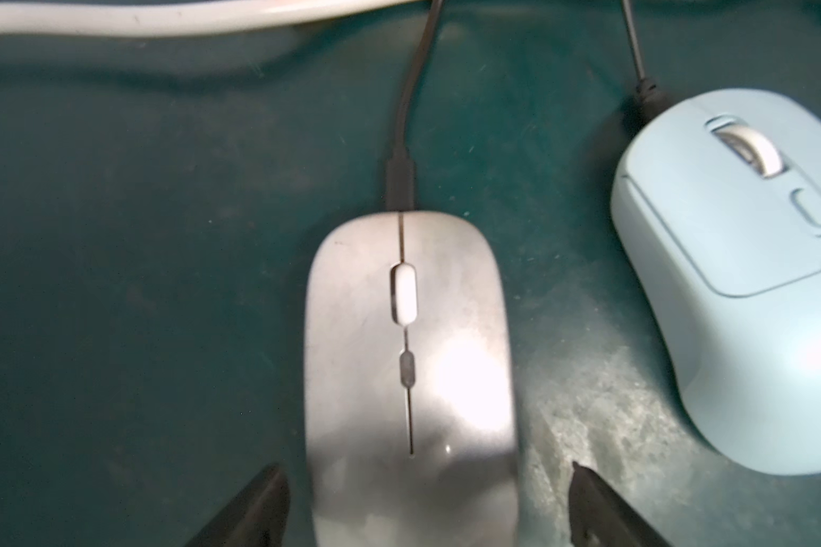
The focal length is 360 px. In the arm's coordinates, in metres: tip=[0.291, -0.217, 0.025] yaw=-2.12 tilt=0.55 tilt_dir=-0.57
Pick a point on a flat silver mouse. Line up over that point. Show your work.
Flat silver mouse: pixel (407, 391)
Going straight down, the gripper lands at: (427, 489)
Error right in the picture ≈ -0.005 m
Error up in the picture ≈ 0.025 m
Picture right, in the arm's axes = (cos(yaw), sin(yaw)) = (cos(-2.12), sin(-2.12)) = (-0.522, -0.853)
Picture up, in the arm's axes = (-sin(yaw), cos(yaw)) = (0.853, -0.522)
Move = error right × picture right + error up × picture up = -0.005 × (-0.522, -0.853) + 0.025 × (0.853, -0.522) = (0.024, -0.009) m
Target = tip + move = (0.291, -0.217) + (0.024, -0.009) = (0.315, -0.226) m
Length of the move = √(0.024² + (-0.009)²) = 0.026 m
Lined up already (within 0.02 m)? 0.026 ≥ 0.02, so no
